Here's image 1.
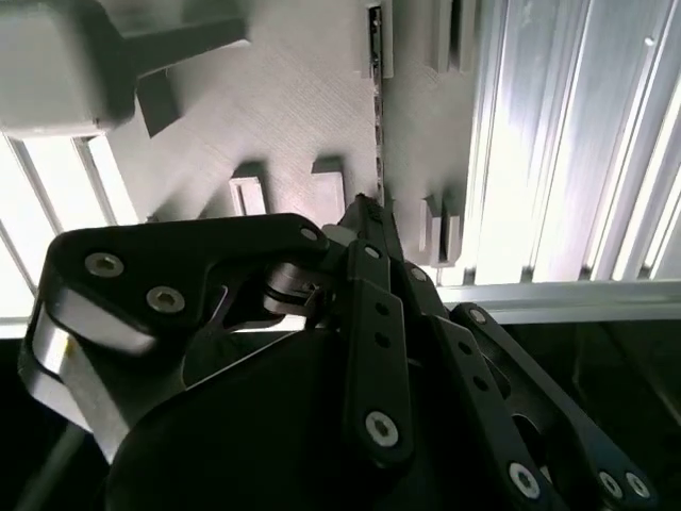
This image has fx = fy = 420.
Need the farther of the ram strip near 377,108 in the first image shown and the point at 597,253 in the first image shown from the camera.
The point at 597,253 in the first image shown

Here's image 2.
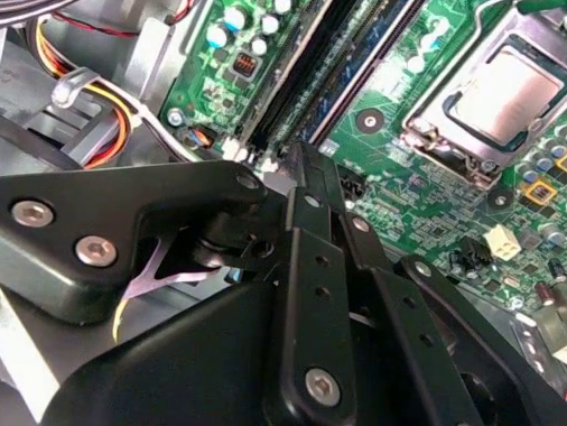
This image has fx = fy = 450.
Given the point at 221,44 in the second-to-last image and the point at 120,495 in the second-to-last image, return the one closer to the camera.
The point at 120,495 in the second-to-last image

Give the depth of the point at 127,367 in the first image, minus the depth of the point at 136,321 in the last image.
-17.5 cm

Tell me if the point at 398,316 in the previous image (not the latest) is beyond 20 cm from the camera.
No

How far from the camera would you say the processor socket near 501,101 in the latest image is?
Roughly 17.7 cm

